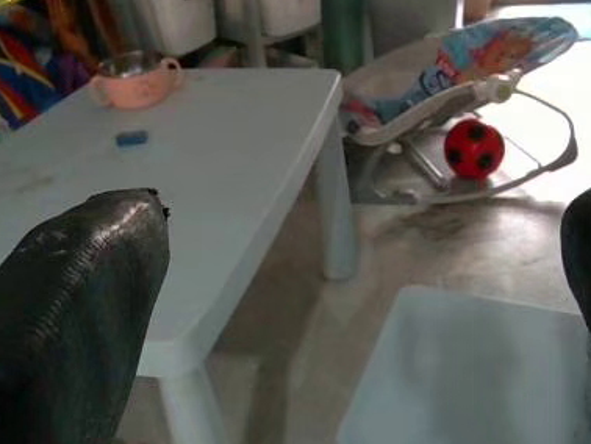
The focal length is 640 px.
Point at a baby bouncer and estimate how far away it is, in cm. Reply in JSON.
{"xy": [465, 94], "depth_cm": 137.8}
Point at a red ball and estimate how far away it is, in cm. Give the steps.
Position in the image: (476, 147)
Edges: (458, 179), (486, 123)
Apparent span = sqrt((486 - 458)**2 + (179 - 123)**2) = 63 px
Actual span ~ 14.3 cm
Distance = focal length * actual span / apparent span = 640 * 14.3 / 63 = 145.3 cm
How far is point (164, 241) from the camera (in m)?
0.107
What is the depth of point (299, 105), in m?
0.989
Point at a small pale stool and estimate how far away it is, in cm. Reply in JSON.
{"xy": [480, 413], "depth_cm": 67.0}
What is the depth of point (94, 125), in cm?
98.7
